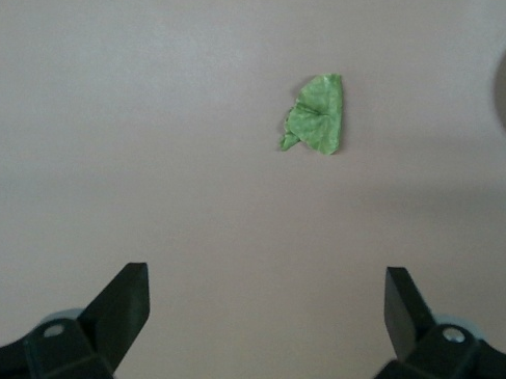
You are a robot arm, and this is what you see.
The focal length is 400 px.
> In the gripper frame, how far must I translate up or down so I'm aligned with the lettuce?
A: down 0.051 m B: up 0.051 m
B
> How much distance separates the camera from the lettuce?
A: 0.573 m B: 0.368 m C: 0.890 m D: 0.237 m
A
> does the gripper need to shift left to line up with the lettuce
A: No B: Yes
A
